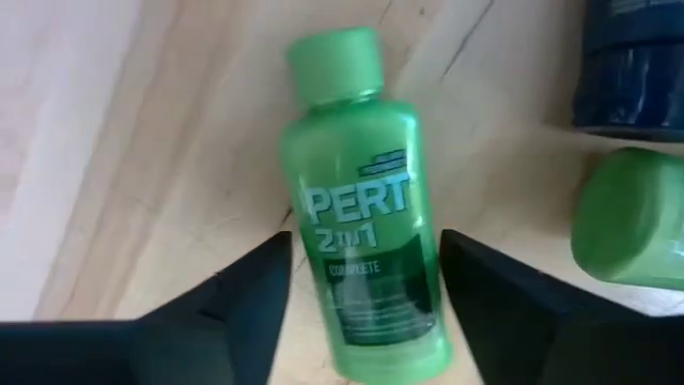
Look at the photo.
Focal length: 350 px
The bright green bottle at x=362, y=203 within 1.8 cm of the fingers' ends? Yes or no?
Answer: No.
